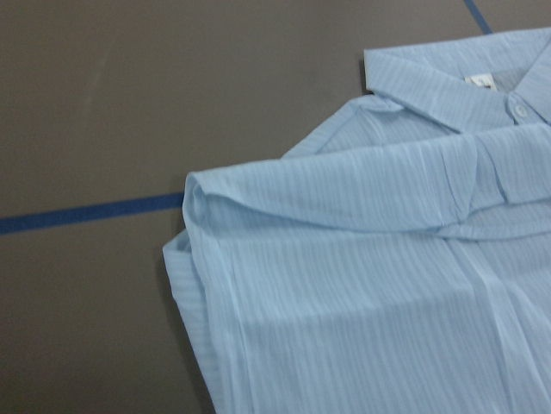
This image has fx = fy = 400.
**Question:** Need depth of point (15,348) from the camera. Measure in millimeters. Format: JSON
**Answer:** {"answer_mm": 194}

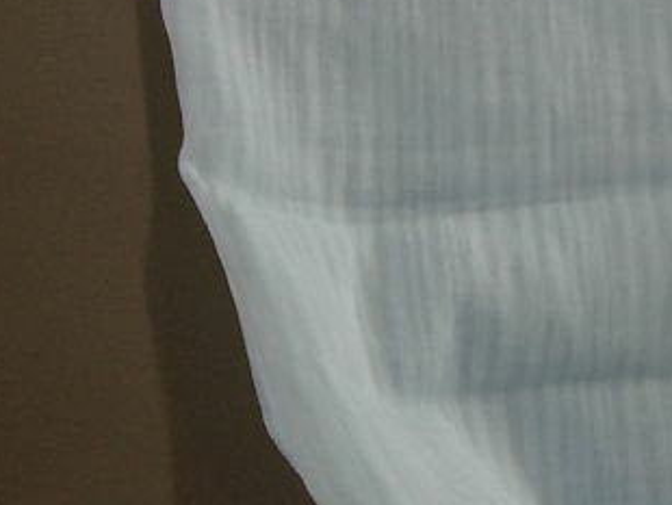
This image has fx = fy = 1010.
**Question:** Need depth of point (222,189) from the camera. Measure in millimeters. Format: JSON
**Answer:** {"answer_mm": 210}

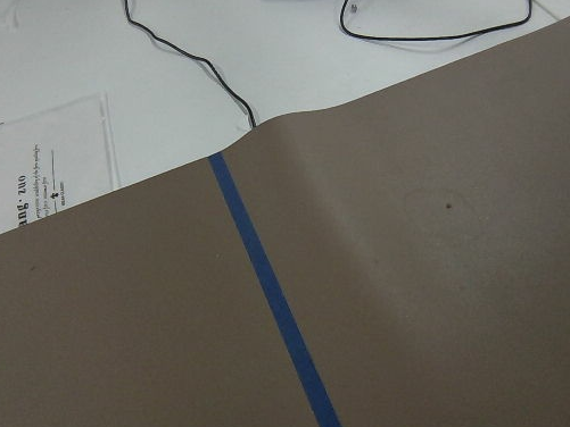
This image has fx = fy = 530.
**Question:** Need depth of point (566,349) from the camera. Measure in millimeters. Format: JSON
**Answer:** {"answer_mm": 261}

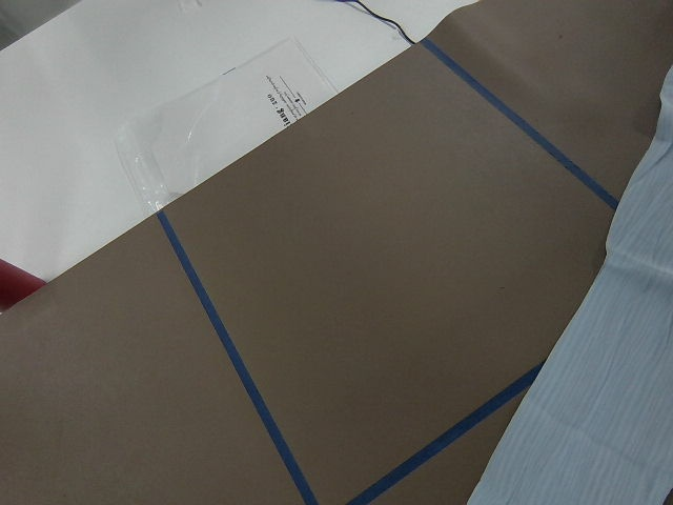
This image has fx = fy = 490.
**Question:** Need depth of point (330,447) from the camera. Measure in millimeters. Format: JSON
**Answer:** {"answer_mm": 448}

